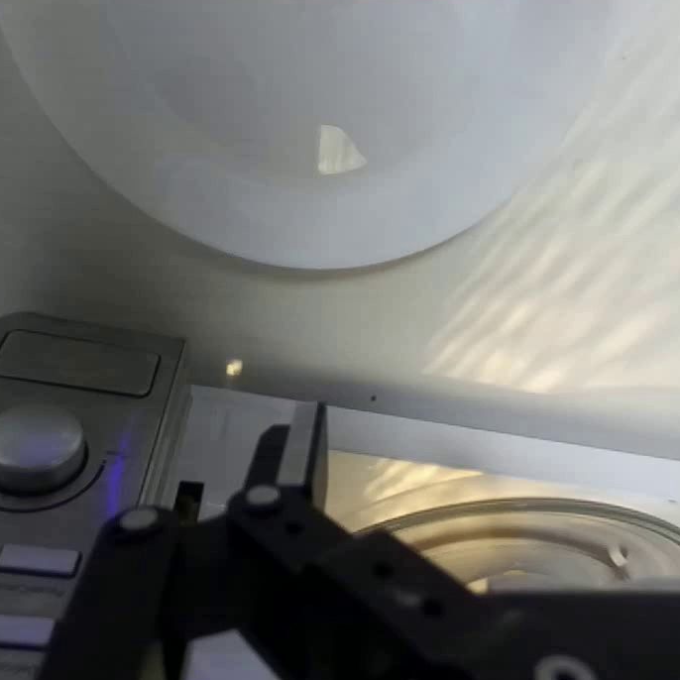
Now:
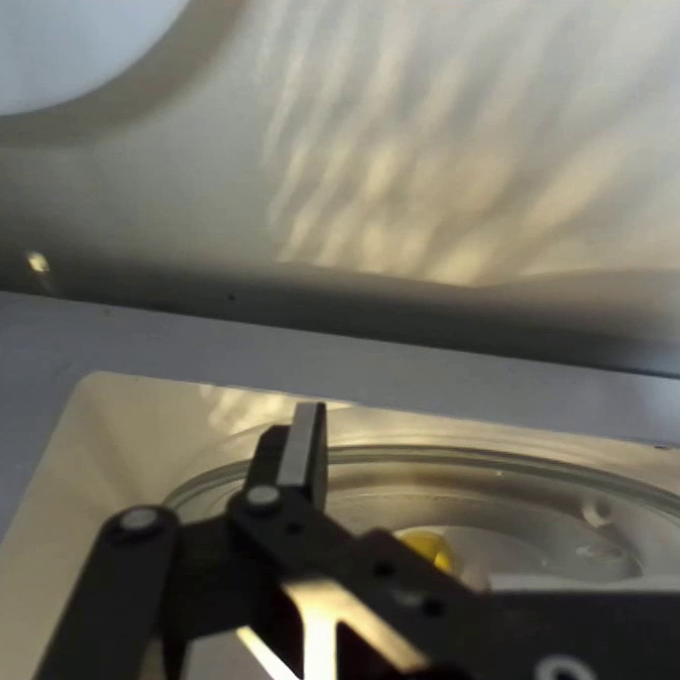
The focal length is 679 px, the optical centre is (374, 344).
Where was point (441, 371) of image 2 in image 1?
[529, 451]
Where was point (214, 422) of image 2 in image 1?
[368, 491]
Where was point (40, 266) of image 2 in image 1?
[233, 370]
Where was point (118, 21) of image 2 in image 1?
[420, 224]
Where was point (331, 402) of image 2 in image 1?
[468, 470]
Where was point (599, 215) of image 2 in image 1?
[637, 350]
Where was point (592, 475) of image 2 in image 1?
[637, 517]
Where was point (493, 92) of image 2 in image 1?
[599, 277]
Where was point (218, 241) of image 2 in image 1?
[386, 357]
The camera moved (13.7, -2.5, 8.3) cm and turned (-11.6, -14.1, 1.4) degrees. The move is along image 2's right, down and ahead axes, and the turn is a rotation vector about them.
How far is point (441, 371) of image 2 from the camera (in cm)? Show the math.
In image 1: (529, 451)
Lens distortion: small
Corrected for the turn = (529, 451) rotated by (11.6, 14.1, -1.4) degrees = (718, 309)
Shift in x = 718 - 441 = 277 px
Pixels from centre = 718 - 374 = 344 px
Depth = (focal length * move right - pixels from centre * move ahead) / shift = (679 * 13.7 - 344 * 8.3) / 277 = (9302.3 - 2855.2) / 277 = 6447.1 / 277 = 23.3 cm
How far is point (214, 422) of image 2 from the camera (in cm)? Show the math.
In image 1: (368, 491)
Lens distortion: small
Corrected for the turn = (368, 491) rotated by (11.6, 14.1, -1.4) degrees = (539, 351)
Shift in x = 539 - 214 = 325 px
Pixels from centre = 539 - 374 = 165 px
Depth = (focal length * move right - pixels from centre * move ahead) / shift = (679 * 13.7 - 165 * 8.3) / 325 = (9302.3 - 1369.5) / 325 = 7932.8 / 325 = 24.4 cm
